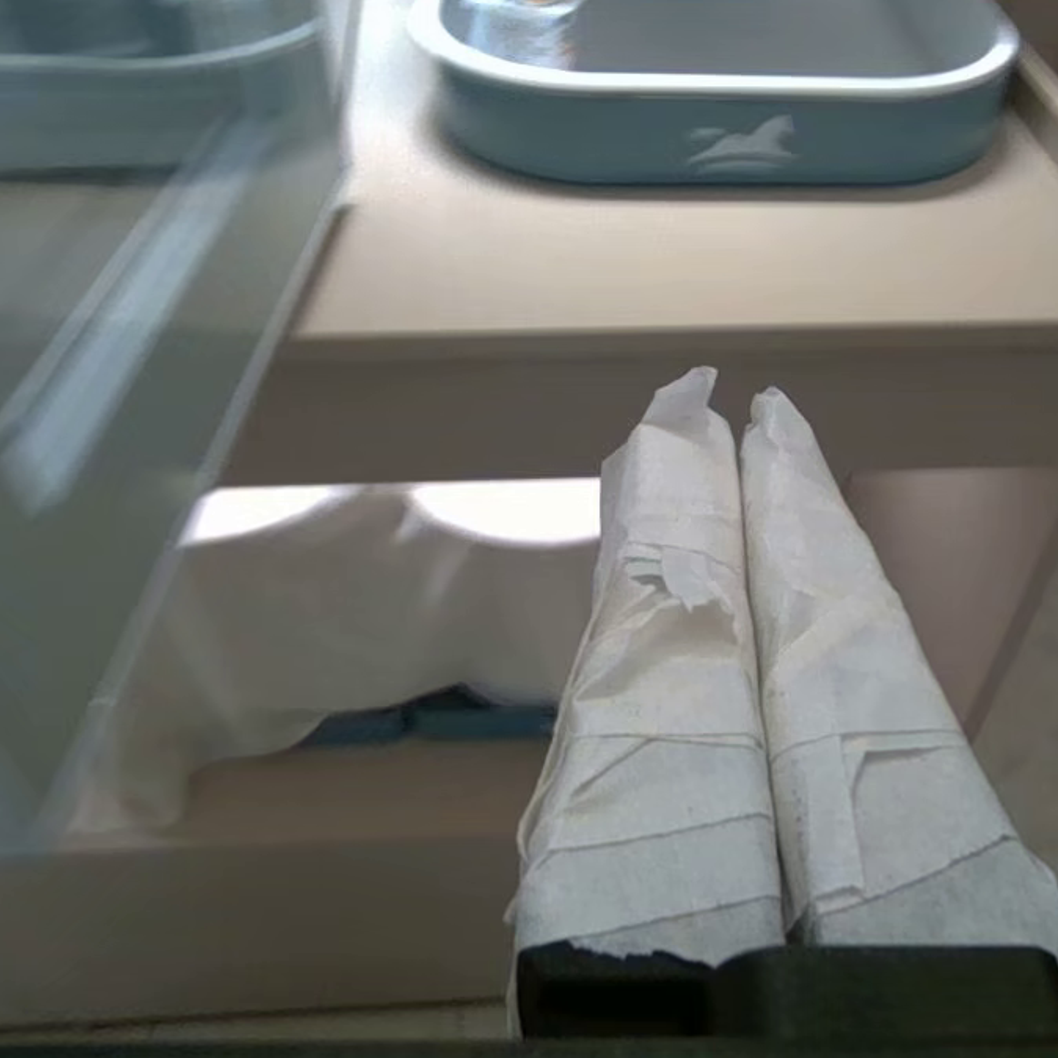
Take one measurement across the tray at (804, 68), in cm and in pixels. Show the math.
Physical size ≈ 31.3 cm
Edges: (441, 68), (1013, 68)
Size in the image = 1013 - 441 = 572 px
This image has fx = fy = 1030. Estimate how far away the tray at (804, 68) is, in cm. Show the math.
Distance from the camera = focal length · physical size / size in the image = 1030 · 31.3 / 572 = 56.4 cm
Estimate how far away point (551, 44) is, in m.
0.584
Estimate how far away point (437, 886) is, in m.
0.888
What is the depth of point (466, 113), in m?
0.567
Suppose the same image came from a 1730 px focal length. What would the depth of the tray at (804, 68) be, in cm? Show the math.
Distance from the camera = focal length · physical size / size in the image = 1730 · 31.3 / 572 = 94.7 cm
